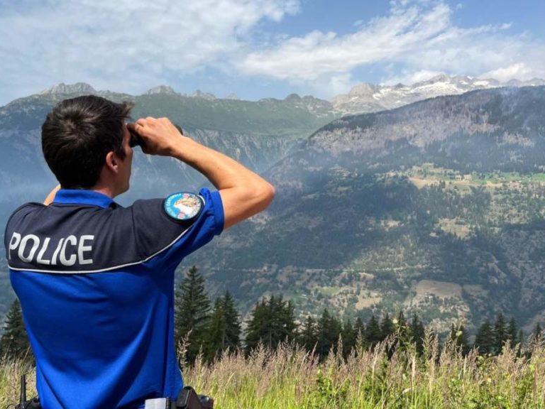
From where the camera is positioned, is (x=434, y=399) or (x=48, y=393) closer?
(x=48, y=393)

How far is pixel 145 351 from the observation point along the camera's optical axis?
201 centimetres

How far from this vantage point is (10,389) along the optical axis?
4066 millimetres

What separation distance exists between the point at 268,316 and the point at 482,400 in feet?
142

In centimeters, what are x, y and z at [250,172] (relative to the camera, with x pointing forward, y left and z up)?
(216, 10, 15)

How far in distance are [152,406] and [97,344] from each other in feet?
1.15

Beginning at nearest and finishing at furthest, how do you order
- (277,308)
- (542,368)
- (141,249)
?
(141,249) → (542,368) → (277,308)

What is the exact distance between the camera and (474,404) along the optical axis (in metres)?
3.30

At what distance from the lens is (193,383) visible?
18.5ft

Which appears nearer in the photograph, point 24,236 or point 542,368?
point 24,236

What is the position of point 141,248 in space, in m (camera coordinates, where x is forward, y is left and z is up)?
(1.92, 0.54, -0.18)

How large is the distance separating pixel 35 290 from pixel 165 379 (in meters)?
0.69

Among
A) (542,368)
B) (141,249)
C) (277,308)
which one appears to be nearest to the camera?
(141,249)

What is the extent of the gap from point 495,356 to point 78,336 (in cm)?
400

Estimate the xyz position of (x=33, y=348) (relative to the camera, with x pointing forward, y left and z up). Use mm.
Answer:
(2162, 1115, -670)

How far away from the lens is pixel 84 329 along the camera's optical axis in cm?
193

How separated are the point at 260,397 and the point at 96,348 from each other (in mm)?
3142

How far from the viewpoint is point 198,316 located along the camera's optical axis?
50598 millimetres

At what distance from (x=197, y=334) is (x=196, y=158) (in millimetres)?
44566

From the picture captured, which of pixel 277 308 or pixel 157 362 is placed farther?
pixel 277 308

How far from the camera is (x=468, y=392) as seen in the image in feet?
12.1

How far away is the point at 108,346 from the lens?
77.0 inches

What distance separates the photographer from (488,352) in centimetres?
457
